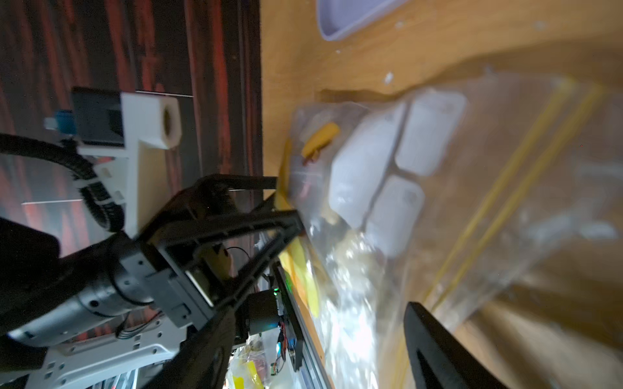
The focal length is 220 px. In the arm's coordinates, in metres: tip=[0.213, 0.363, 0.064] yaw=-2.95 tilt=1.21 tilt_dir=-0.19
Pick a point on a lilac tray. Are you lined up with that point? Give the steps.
Lilac tray: at (342, 17)
Going straight down, the gripper lands at: (375, 301)
Error right in the image ≈ -0.070 m
Error up in the image ≈ 0.164 m
Image right, in the arm's axes = (cos(yaw), sin(yaw)) = (cos(-2.95), sin(-2.95)) = (-0.982, -0.190)
Image up, in the arm's axes = (-sin(yaw), cos(yaw)) = (0.190, -0.982)
Move = error right × image right + error up × image up = -0.070 × (-0.982, -0.190) + 0.164 × (0.190, -0.982) = (0.100, -0.148) m
New position = tip + move = (0.213, 0.363) + (0.100, -0.148) = (0.313, 0.215) m
Length of the move = √(0.100² + (-0.148)²) = 0.179 m
Lined up (within 0.02 m)? 0.179 ≥ 0.02, so no
